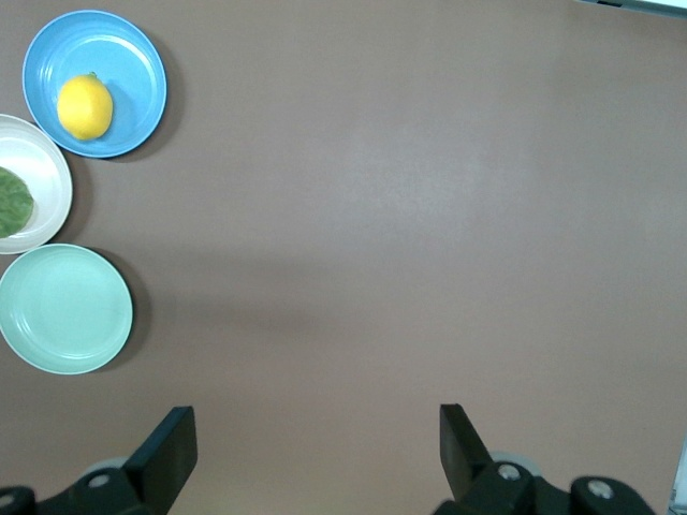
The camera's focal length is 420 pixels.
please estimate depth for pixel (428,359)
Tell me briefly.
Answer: Looks like 65.3 cm.
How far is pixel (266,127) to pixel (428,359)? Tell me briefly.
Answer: Straight line: 43.3 cm.
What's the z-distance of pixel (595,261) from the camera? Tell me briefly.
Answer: Looks like 63.8 cm.
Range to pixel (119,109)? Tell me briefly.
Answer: 60.3 cm from the camera.
